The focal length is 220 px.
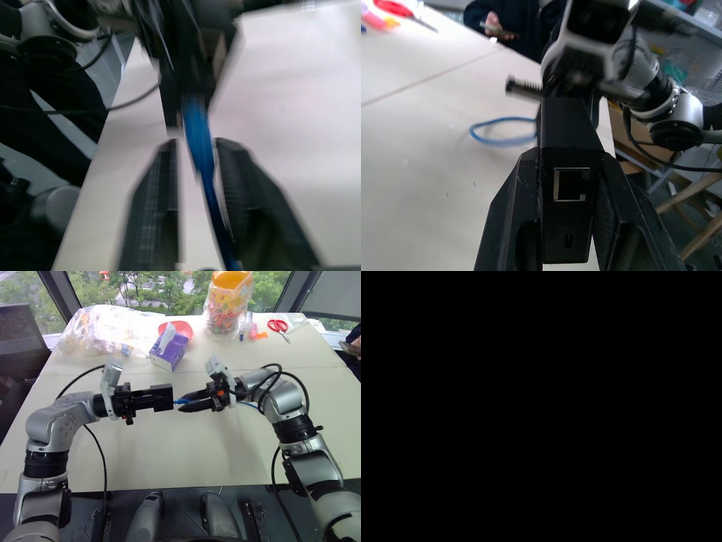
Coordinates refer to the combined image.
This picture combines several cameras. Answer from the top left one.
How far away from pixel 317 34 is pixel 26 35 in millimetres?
464

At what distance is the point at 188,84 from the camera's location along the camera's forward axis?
0.097 meters

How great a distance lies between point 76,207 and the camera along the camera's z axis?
0.255 metres

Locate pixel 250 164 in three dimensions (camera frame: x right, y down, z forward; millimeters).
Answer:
(25, 10, 76)

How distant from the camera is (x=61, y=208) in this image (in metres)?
0.390

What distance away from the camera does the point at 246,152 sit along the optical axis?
8.3cm

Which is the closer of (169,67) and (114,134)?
(169,67)

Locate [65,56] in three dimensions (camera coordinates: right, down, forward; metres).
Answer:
(-0.141, -0.100, 0.279)

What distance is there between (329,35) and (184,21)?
42.7cm

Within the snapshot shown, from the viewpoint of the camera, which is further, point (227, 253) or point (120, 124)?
point (120, 124)

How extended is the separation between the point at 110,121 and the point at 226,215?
11.77 inches

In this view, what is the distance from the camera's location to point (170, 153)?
0.079 m

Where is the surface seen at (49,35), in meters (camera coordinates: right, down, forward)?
(-0.149, -0.117, 0.258)

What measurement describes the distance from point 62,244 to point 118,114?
19.3 centimetres

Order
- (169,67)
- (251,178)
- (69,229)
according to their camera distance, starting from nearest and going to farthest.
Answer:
(251,178) < (169,67) < (69,229)

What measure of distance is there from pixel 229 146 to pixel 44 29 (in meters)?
0.275

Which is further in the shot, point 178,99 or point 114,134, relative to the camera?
point 114,134

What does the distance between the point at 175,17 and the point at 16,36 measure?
10.09 inches

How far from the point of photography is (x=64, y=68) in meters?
0.298

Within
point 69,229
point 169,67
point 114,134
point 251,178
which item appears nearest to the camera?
point 251,178

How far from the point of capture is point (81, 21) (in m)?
0.254

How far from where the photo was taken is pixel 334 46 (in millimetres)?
366

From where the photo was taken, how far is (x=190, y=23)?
89mm
